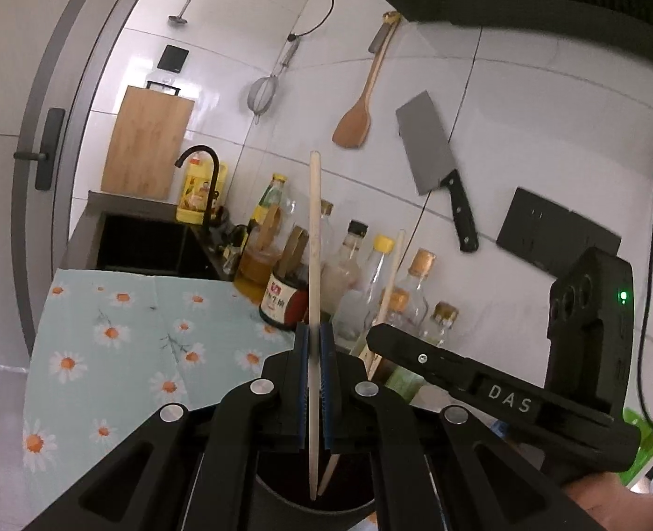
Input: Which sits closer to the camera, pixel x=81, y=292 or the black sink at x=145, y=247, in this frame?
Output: Pixel x=81, y=292
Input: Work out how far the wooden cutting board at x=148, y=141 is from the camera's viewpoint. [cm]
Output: 75.9 cm
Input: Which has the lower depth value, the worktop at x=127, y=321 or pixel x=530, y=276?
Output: Pixel x=530, y=276
